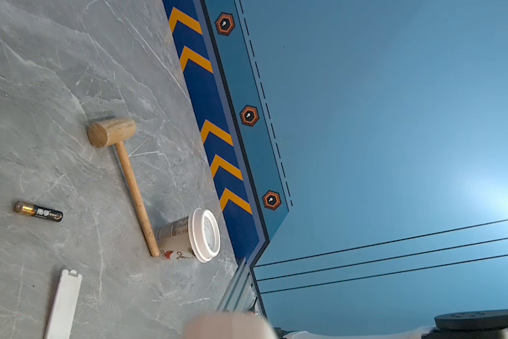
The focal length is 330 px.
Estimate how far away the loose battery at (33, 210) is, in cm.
27.8
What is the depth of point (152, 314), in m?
0.43
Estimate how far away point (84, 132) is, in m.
0.38
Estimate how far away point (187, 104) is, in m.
0.70
